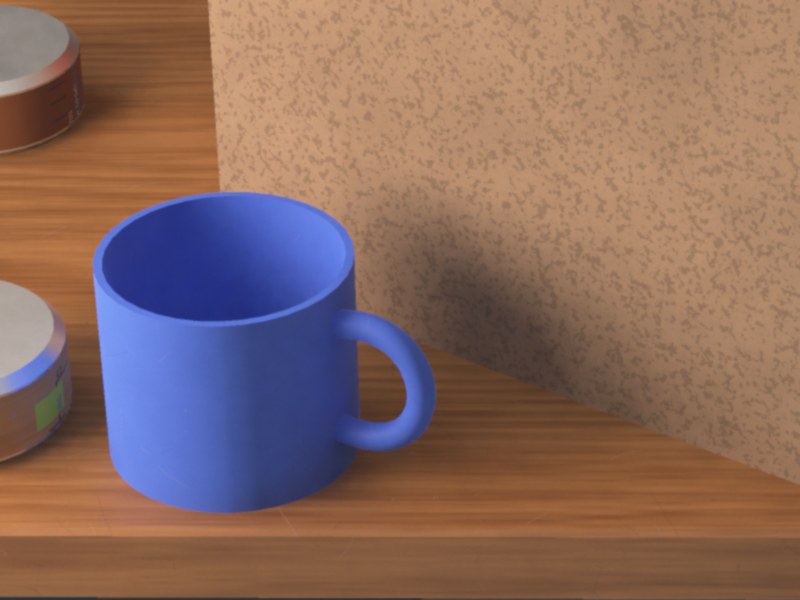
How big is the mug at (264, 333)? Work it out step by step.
Real size ≈ 11.5 cm
Endpoints: (251, 192), (280, 505)
Size in pixels = √((280 − 251)² + (505 − 192)²) = 314 px
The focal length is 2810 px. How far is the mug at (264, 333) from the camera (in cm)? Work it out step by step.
Depth = focal length × real size ÷ size in pixels = 2810 × 11.5 ÷ 314 = 102.9 cm
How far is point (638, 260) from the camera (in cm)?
97.8
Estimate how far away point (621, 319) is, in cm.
99.5
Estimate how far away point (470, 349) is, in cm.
104.7
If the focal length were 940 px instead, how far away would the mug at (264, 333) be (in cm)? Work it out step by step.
Depth = focal length × real size ÷ size in pixels = 940 × 11.5 ÷ 314 = 34.4 cm
